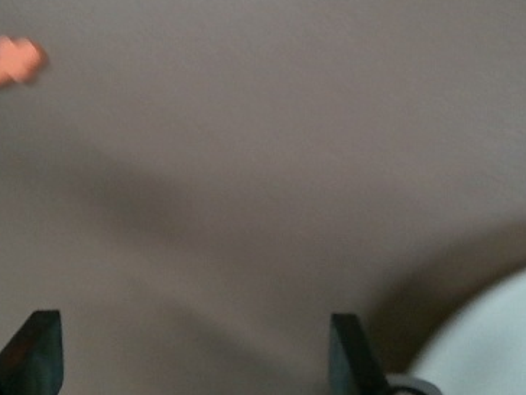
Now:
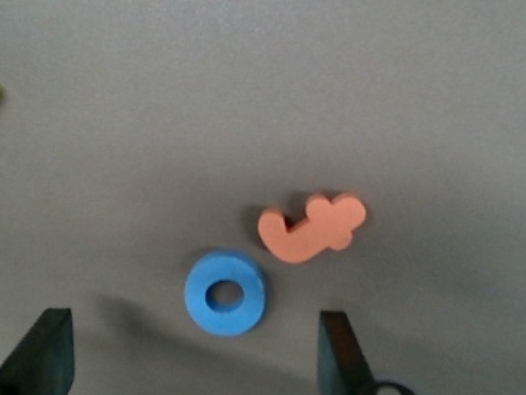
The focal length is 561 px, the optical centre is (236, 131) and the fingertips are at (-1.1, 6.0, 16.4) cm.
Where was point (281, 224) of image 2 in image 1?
out of view
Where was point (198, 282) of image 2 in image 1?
out of view
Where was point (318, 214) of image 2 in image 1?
[4, 50]
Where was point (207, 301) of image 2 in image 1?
out of view
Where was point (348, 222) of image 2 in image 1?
[25, 61]
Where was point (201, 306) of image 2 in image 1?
out of view
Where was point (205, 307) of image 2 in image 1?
out of view
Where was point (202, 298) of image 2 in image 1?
out of view
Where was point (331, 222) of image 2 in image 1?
[13, 58]
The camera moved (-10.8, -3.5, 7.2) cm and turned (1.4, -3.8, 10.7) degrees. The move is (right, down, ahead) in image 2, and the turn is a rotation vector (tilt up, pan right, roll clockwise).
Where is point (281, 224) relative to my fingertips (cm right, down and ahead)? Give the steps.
Same point in image 1: out of view, so can't triangulate
Depth by eye ≈ 16.5 cm
Right of the camera = (x - centre x) × depth / focal length = (281 - 236) × 16.5 / 561 = 1.3 cm
Down from the camera = (y - centre y) × depth / focal length = (224 - 131) × 16.5 / 561 = 2.7 cm
From the fingertips = (right, down, depth) - fingertips = (1.3, 2.7, 16.5) - (-1.1, 6.0, 16.4) = (2.4, -3.3, 0.1) cm
Between the fingers? no
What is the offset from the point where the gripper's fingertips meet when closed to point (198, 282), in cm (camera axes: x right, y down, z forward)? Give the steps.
Same point in image 1: out of view, so can't triangulate
Depth by eye ≈ 17.0 cm
Right of the camera = (x - centre x) × depth / focal length = (198 - 236) × 17.0 / 561 = -1.2 cm
Down from the camera = (y - centre y) × depth / focal length = (282 - 131) × 17.0 / 561 = 4.6 cm
From the fingertips = (right, down, depth) - fingertips = (-1.2, 4.6, 17.0) - (-1.1, 6.0, 16.4) = (-0.1, -1.4, 0.6) cm
Between the fingers? maybe
